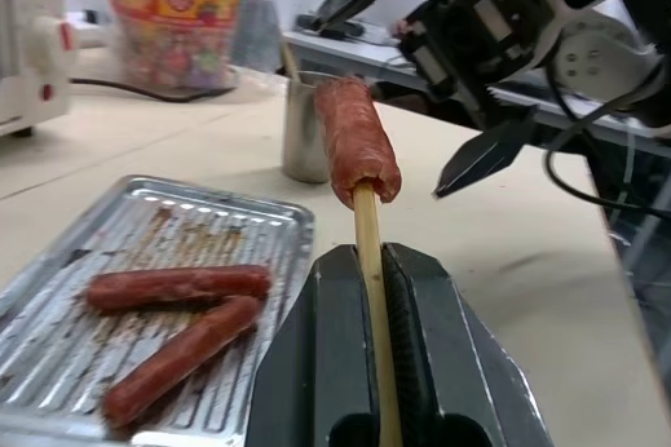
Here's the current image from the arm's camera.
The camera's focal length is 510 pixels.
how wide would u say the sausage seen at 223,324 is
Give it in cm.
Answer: The sausage seen at 223,324: about 1.6 centimetres.
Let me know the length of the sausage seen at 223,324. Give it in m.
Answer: My estimate is 0.087 metres.
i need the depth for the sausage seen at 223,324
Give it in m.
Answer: Roughly 0.228 metres.
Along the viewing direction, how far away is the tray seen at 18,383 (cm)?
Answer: 20.4 centimetres from the camera.
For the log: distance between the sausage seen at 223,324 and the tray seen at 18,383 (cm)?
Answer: The distance is about 8.4 centimetres.
